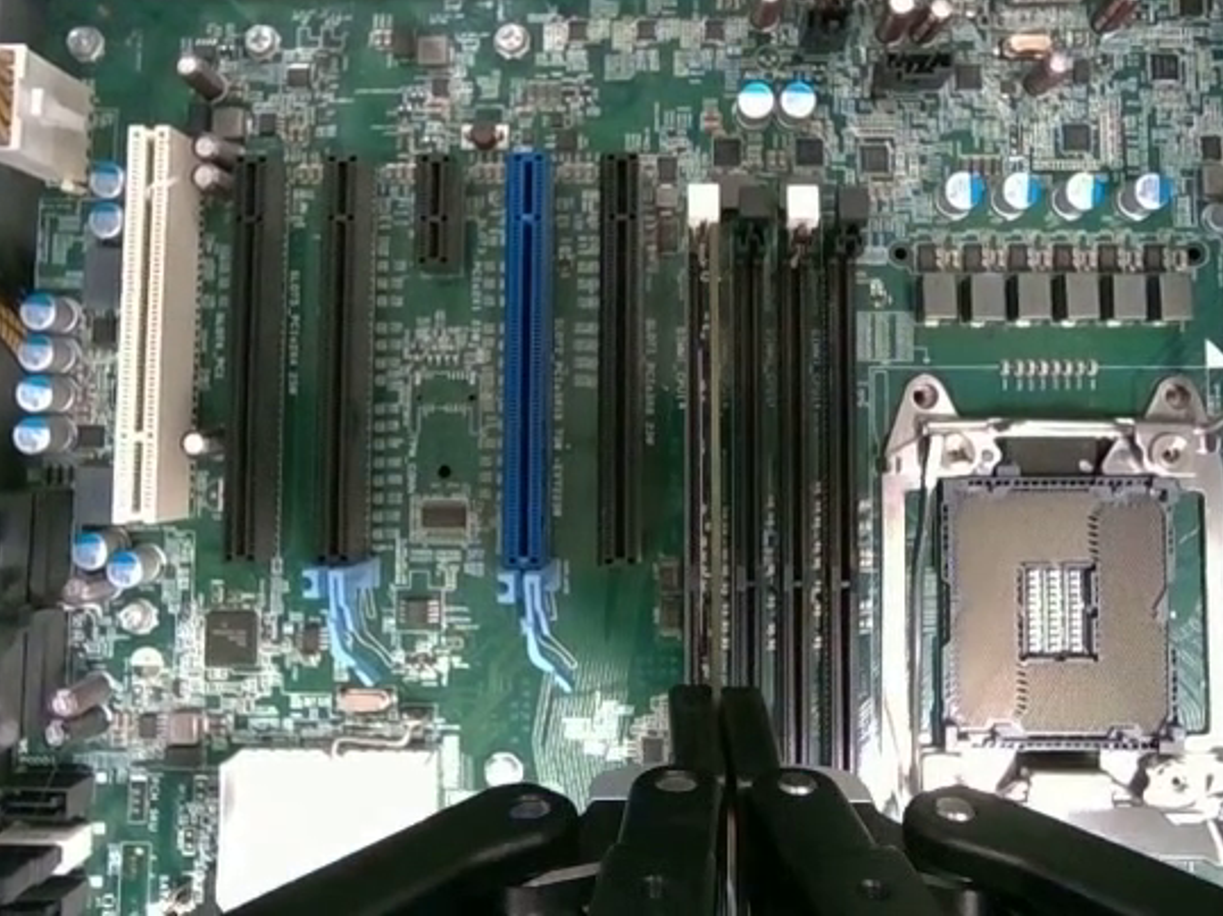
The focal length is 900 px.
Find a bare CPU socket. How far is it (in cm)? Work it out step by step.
Location: (1053, 598)
Edges: (1055, 479), (1059, 738)
Size in the image = √((1059 − 1055)² + (738 − 479)²) = 259 px
Actual size ≈ 5.6 cm
Depth = focal length × actual size / size in the image = 900 × 5.6 / 259 = 19.5 cm
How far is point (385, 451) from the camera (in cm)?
20.2
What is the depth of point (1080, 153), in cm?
20.3
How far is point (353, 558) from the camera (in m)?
0.19
